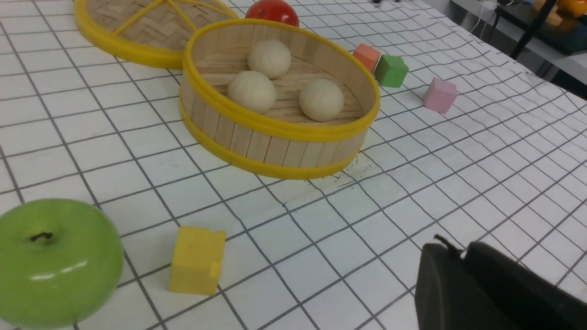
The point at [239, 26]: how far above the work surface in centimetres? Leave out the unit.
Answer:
6.2
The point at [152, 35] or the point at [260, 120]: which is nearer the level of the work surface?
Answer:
point at [152, 35]
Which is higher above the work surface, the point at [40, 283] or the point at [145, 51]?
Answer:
point at [40, 283]
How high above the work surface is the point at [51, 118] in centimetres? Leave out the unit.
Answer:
0.0
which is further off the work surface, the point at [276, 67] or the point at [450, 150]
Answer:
point at [276, 67]
